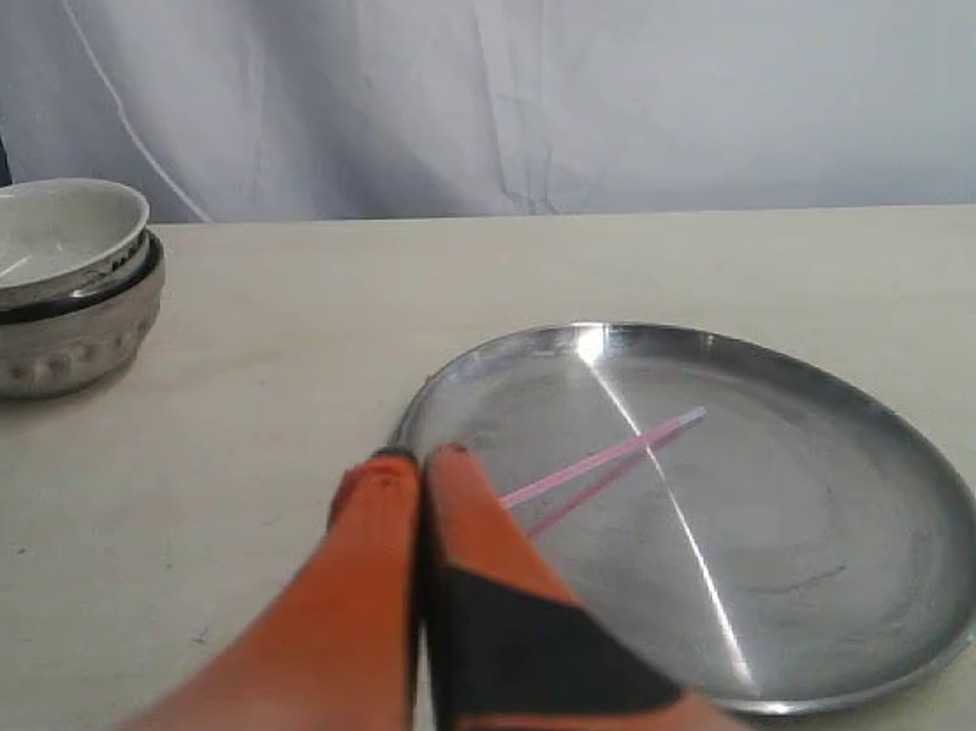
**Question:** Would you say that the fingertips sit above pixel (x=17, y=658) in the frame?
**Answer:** Yes.

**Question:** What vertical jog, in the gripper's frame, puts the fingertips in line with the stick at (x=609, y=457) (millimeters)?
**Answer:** Down: 165 mm.

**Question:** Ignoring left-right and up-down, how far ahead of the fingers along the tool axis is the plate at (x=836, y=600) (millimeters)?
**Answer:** 187 mm.

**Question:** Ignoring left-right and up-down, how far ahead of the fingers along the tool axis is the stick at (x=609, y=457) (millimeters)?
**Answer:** 276 mm.

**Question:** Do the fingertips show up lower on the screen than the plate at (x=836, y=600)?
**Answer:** No.

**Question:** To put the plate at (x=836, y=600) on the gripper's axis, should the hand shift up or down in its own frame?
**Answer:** Down.

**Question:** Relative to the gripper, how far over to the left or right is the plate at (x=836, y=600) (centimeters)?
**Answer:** Right: 17.1 cm.

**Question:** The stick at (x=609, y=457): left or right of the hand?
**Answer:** Right.

